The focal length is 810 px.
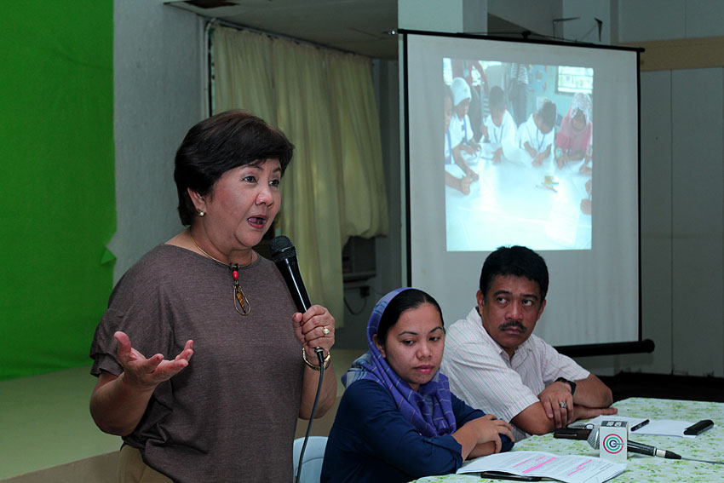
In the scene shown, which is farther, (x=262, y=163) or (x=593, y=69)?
(x=593, y=69)

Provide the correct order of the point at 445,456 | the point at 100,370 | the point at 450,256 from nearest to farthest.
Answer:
the point at 100,370
the point at 445,456
the point at 450,256

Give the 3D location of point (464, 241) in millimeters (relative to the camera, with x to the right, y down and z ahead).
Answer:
(545, 0, 4281)

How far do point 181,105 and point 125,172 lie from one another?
700mm

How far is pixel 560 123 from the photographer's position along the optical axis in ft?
14.9

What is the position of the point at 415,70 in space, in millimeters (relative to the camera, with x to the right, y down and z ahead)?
(275, -883, 4160)

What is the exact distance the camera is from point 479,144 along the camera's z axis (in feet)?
14.2

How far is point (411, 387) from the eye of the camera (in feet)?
6.62

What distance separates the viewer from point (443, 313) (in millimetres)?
4207

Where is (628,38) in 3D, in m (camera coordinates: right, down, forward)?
(2.16, -1.65, 6.55)

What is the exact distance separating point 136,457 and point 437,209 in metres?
2.87

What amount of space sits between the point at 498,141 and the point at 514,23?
152 centimetres

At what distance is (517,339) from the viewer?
240 centimetres

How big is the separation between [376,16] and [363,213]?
64.4 inches

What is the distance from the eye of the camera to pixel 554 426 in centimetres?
223

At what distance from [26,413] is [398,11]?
3039 mm

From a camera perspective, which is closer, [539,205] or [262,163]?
[262,163]

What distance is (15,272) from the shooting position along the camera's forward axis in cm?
429

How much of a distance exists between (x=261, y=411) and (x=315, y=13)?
4.32m

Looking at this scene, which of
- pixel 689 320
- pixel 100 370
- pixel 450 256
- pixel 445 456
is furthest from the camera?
pixel 689 320

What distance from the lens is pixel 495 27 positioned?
5633 millimetres

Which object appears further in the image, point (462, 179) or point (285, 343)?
point (462, 179)

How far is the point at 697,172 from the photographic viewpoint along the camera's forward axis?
6359mm
